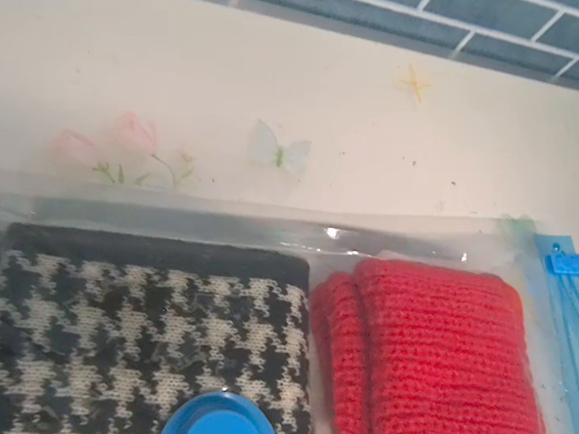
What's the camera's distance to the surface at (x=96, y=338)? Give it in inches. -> 8.8 in
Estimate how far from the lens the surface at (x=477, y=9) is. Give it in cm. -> 45.1 cm
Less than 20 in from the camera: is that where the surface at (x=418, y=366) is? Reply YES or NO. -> YES
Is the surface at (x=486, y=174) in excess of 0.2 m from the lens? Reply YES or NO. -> YES
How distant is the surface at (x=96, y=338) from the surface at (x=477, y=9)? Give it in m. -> 0.394 m
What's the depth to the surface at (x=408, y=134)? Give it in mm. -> 399 mm
